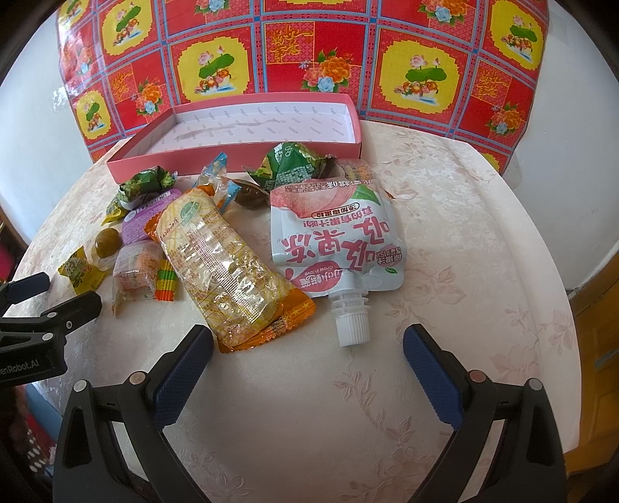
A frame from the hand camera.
What's the depth of the spot at pixel x=467, y=187 in this frame, in mm? Format: JSON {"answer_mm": 189}
What's the distance from my viewpoint to the spot at pixel x=266, y=180, in mm? Format: JSON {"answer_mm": 153}
Checking: how far is the spot at pixel x=370, y=138 from my camera right now, in mm? Format: JSON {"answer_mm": 249}
